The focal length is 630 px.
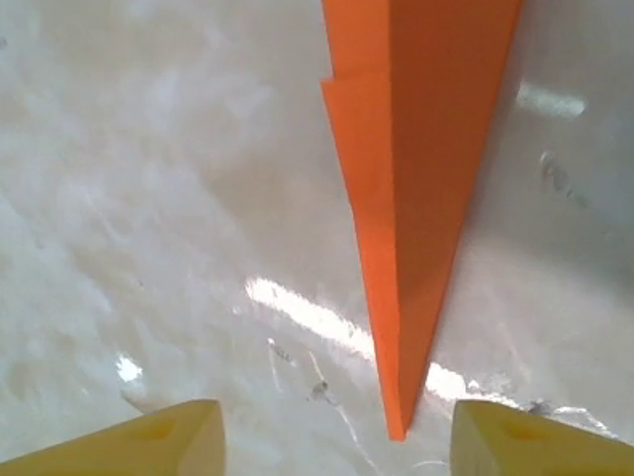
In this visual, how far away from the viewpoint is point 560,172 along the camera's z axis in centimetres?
13.2

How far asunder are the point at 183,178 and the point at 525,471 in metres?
0.132

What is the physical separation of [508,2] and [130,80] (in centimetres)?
10.9

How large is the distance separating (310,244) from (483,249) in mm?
45

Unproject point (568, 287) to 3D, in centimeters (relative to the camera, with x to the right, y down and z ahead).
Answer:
(5.5, 1.1, 13.6)

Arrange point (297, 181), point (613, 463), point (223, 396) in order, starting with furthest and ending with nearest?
point (223, 396), point (297, 181), point (613, 463)

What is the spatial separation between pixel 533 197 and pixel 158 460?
0.316 feet

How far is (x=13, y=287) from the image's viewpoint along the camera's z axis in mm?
220

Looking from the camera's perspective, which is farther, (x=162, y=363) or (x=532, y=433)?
(x=162, y=363)

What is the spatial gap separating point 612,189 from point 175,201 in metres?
0.115

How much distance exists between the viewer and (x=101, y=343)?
205 mm

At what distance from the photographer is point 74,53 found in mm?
189

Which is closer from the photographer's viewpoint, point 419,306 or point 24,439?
point 419,306

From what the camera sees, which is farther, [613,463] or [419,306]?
[419,306]

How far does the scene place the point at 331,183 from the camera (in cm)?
15.8

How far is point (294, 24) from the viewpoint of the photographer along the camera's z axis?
15.5 centimetres

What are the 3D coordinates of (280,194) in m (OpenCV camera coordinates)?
(-0.010, -0.012, 0.166)

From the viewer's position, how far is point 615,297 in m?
0.132

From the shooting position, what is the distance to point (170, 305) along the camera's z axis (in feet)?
0.621

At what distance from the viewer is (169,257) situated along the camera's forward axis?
0.186 m

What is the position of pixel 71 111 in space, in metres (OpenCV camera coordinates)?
(-0.076, -0.039, 0.194)

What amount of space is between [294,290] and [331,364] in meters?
0.021

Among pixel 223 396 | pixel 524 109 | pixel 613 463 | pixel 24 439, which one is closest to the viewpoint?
pixel 613 463
